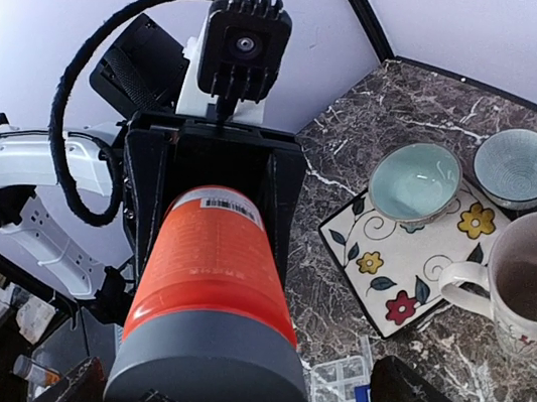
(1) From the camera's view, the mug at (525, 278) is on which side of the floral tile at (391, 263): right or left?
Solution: right
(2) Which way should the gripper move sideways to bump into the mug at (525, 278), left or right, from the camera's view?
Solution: right
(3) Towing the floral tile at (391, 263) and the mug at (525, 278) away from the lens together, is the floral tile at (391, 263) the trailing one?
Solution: no
